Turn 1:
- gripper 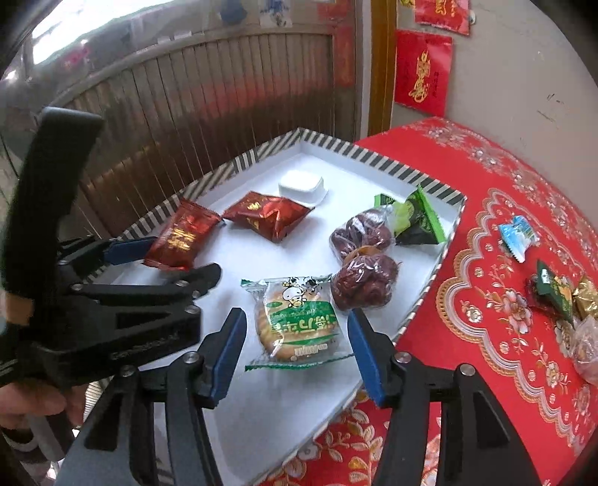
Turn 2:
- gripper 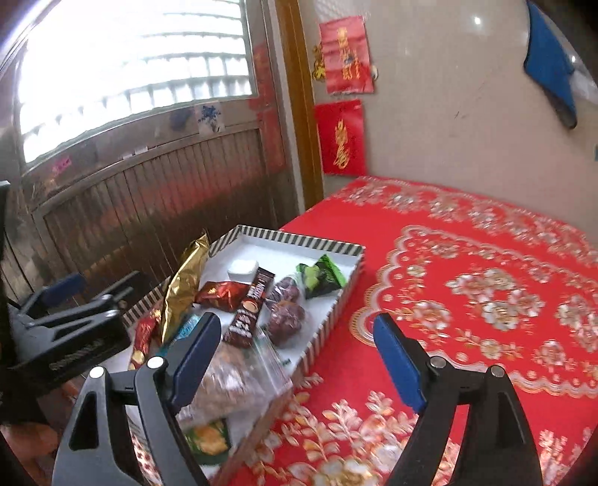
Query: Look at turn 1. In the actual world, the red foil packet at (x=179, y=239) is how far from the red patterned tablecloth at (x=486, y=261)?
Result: 28.8 cm.
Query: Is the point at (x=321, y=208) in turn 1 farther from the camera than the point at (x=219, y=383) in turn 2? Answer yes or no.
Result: Yes.
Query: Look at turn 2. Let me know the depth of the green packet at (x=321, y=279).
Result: 26.2 cm.
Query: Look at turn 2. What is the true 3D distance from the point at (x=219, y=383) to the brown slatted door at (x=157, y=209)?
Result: 42.0 cm.
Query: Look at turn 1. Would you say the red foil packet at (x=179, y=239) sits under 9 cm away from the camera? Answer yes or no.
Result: No.
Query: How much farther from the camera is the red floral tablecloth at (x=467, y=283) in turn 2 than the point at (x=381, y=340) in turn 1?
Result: 15.9 cm.
